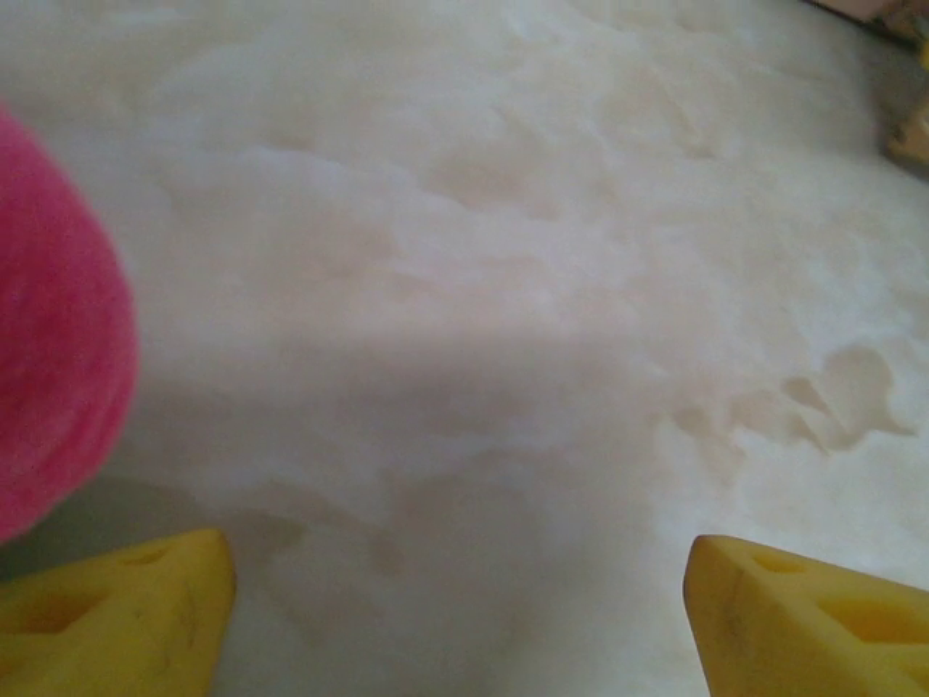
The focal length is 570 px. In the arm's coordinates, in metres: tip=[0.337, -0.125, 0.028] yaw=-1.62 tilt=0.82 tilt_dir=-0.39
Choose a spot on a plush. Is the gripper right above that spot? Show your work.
Plush: at (44, 336)
Where the gripper would land: (431, 557)
Error right in the image ≈ -0.068 m
Error up in the image ≈ 0.035 m
Image right, in the arm's axes = (cos(yaw), sin(yaw)) = (cos(-1.62), sin(-1.62)) = (-0.049, -0.999)
Image up, in the arm's axes = (-sin(yaw), cos(yaw)) = (0.999, -0.049)
Move = error right × image right + error up × image up = -0.068 × (-0.049, -0.999) + 0.035 × (0.999, -0.049) = (0.038, 0.066) m
Target = tip + move = (0.337, -0.125) + (0.038, 0.066) = (0.375, -0.059) m
Distance to move = √(0.038² + 0.066²) = 0.076 m
Lined up (within 0.02 m)? 0.076 ≥ 0.02, so no
